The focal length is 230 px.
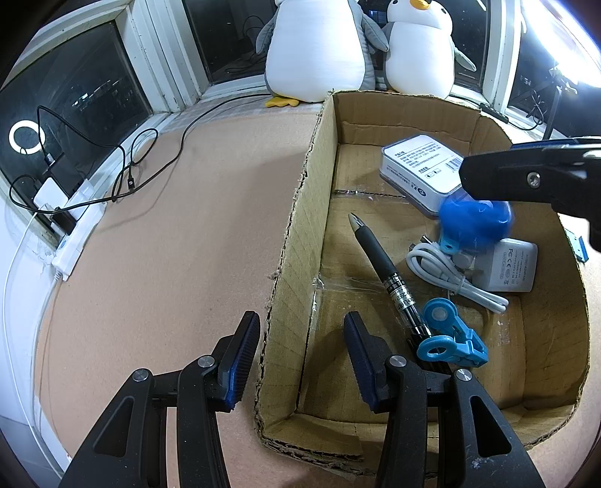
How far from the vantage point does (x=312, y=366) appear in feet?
0.39

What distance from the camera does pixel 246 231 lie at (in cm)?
18.2

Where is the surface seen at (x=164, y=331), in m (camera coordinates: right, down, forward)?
(-0.103, 0.057, 0.146)

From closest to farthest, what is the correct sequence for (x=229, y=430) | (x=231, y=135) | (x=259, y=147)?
1. (x=229, y=430)
2. (x=259, y=147)
3. (x=231, y=135)

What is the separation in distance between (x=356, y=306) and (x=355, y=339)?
0.127 feet

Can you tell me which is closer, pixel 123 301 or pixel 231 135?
pixel 123 301

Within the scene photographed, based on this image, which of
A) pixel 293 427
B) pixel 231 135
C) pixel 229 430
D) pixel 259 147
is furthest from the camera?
pixel 231 135

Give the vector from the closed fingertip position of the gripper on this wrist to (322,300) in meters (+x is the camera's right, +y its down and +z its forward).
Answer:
(0.013, -0.008, 0.007)

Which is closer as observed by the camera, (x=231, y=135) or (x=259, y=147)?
(x=259, y=147)

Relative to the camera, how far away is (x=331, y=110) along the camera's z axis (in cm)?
17.8

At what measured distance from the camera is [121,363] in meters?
0.13

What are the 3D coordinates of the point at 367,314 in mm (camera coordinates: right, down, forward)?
(39, 34, 129)

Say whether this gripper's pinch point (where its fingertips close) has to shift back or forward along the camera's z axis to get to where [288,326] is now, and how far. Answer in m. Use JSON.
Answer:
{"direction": "back", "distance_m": 0.036}

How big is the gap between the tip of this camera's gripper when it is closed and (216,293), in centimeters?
6.7

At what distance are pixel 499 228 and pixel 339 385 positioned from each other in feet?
0.41

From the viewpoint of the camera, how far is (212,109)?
36.2cm

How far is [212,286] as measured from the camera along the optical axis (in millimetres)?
160

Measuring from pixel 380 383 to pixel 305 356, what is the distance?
6.0 cm

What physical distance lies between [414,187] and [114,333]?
0.926ft

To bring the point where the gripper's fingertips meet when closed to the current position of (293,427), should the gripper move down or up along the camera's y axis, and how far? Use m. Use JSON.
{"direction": "down", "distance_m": 0.034}

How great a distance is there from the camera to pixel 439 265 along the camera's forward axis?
118mm

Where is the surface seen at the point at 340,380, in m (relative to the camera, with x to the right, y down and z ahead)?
(0.021, 0.068, 0.112)

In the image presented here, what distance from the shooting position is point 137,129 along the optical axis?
1.162ft

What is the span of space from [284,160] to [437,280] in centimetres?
18.4

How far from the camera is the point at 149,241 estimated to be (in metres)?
0.20

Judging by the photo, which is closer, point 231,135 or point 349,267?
point 349,267

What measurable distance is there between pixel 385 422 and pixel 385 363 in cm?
5.7
